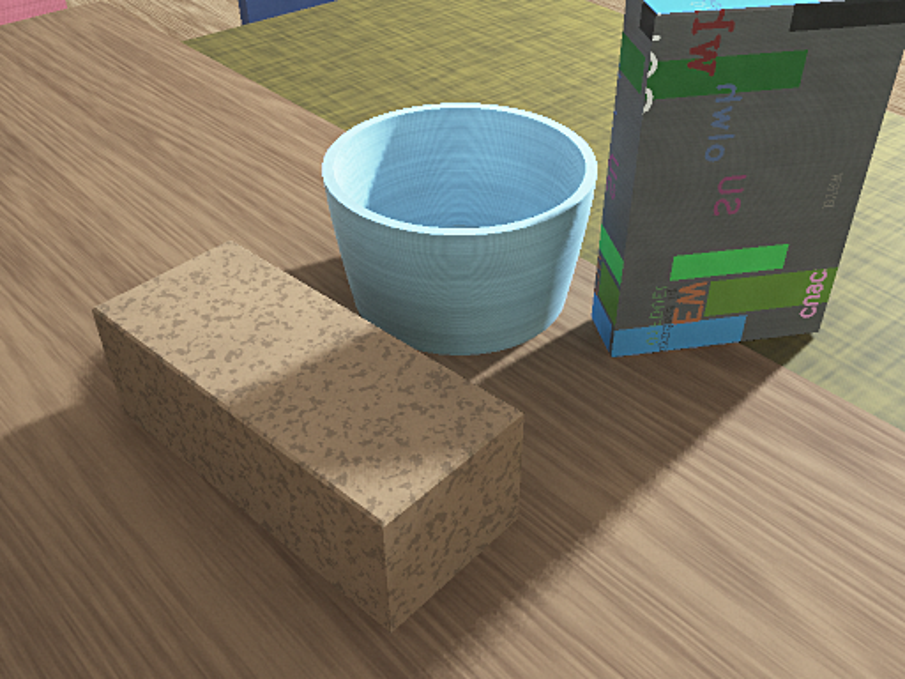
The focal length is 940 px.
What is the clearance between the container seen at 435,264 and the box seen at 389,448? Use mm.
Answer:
26 mm
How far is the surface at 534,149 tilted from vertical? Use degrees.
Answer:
6 degrees
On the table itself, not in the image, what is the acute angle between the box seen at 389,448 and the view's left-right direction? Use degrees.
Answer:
42 degrees
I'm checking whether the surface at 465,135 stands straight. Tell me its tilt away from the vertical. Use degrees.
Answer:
6 degrees
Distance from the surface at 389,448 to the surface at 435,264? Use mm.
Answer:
80 mm
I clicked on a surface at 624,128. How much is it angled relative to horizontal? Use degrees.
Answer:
90 degrees
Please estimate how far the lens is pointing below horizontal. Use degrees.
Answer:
39 degrees
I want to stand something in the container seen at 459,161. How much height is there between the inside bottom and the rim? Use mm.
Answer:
47 mm
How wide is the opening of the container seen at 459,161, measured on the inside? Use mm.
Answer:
84 mm
